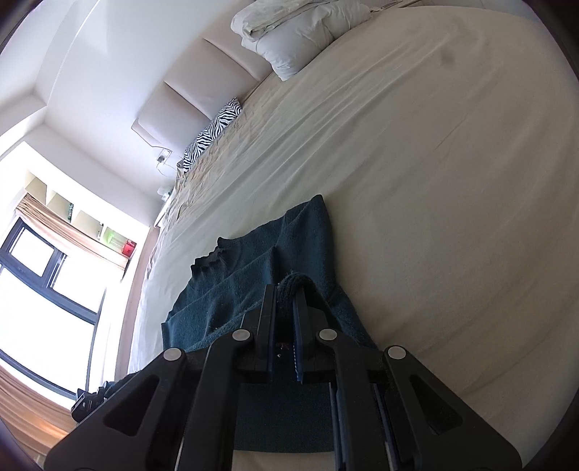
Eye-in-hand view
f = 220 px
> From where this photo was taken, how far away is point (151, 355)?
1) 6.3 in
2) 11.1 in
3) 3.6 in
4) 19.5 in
4
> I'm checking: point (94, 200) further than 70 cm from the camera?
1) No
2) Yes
2
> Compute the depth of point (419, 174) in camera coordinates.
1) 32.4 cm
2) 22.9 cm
2
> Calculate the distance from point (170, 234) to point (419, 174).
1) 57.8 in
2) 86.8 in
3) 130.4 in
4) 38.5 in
4
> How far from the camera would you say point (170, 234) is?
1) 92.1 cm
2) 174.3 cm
1
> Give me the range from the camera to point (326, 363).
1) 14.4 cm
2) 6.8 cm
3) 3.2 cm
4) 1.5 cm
2
